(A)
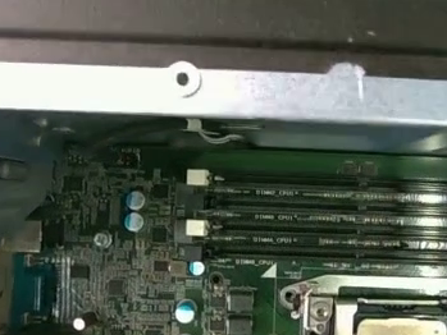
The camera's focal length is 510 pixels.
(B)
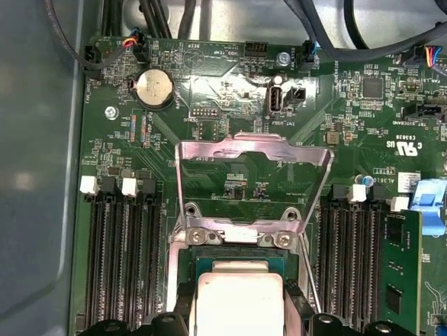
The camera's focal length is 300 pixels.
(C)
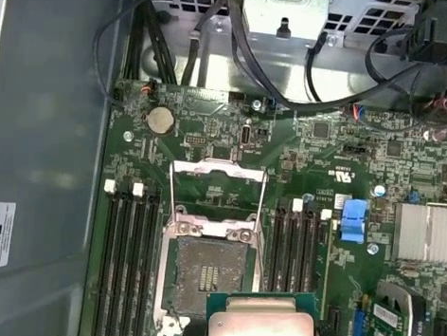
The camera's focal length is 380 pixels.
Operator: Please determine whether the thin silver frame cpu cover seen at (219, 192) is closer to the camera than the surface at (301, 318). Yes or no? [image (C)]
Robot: no
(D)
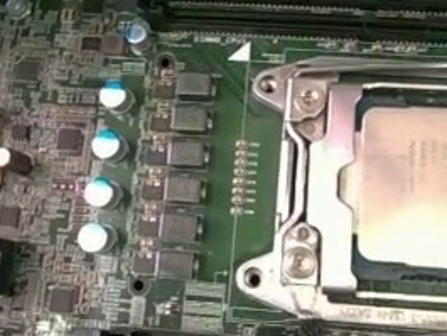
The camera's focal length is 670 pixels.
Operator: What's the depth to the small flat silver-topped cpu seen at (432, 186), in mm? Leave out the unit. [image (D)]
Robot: 180
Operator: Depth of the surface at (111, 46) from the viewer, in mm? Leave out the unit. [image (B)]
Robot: 169
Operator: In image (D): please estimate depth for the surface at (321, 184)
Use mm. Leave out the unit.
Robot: 186
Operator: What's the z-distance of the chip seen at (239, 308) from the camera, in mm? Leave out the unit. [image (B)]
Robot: 147
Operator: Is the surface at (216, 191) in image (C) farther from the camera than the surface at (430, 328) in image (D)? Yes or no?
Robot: yes
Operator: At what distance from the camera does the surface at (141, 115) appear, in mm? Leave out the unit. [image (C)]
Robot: 294
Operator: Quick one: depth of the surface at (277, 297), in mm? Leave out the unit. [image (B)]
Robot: 148
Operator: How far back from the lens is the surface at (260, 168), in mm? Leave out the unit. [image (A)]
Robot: 218
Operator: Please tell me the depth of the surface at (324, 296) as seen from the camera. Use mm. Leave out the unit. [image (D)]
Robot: 184
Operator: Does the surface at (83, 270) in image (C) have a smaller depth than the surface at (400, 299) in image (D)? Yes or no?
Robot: no
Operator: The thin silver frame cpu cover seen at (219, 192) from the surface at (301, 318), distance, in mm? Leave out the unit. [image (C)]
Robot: 148
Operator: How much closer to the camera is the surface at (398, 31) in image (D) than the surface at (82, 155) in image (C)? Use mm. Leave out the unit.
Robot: 64
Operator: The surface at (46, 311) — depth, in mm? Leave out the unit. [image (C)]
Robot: 228
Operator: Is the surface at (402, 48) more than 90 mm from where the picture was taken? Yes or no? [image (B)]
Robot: yes
